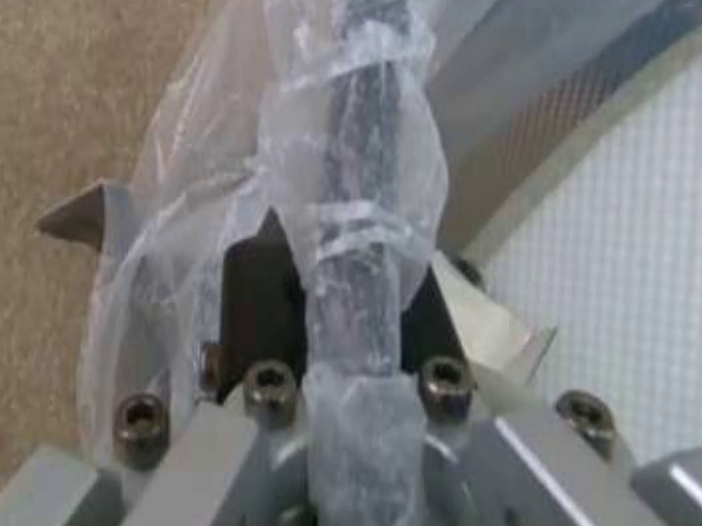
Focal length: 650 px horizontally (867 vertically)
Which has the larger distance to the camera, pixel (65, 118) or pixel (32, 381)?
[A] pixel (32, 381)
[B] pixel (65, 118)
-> B
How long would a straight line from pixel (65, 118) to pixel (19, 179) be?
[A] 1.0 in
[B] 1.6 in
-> B
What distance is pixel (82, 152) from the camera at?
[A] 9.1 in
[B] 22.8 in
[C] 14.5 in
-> C
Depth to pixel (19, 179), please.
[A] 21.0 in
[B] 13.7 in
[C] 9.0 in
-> B
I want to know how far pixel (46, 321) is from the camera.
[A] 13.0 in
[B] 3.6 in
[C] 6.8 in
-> A
